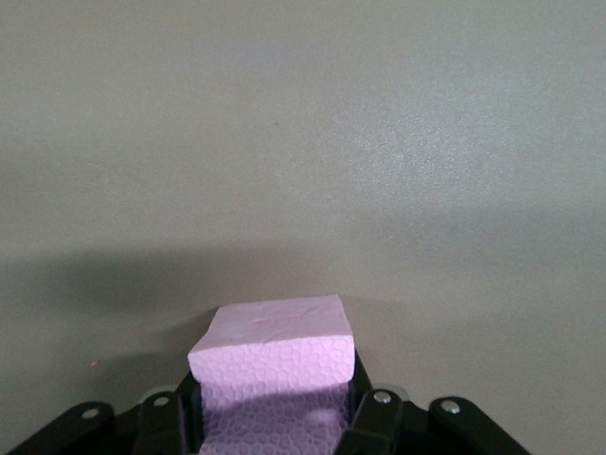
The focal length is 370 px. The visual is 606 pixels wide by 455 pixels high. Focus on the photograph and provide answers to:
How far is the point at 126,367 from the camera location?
18.3 centimetres

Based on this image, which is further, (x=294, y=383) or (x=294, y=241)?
(x=294, y=241)

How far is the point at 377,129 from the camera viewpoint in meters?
0.19

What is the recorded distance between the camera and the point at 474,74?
18.8cm

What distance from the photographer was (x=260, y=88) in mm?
184

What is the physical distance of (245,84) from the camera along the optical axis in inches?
7.21

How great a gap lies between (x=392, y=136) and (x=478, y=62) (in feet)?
0.20

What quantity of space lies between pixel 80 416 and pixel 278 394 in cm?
5.9

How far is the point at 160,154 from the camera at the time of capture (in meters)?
0.18

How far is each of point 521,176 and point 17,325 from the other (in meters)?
0.27

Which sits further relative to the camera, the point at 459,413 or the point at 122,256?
the point at 122,256

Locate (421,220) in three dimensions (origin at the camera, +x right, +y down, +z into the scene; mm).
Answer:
(61, -4, 190)

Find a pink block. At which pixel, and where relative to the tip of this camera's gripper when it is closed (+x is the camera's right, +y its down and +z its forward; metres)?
(276, 364), offset (0.001, -0.014, -0.039)

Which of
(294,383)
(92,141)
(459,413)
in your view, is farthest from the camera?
(92,141)

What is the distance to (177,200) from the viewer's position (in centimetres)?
18.4

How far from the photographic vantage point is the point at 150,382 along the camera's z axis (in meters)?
0.18

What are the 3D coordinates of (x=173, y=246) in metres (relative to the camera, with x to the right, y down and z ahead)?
(-0.066, 0.009, 0.184)

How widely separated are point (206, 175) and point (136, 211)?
0.130 feet
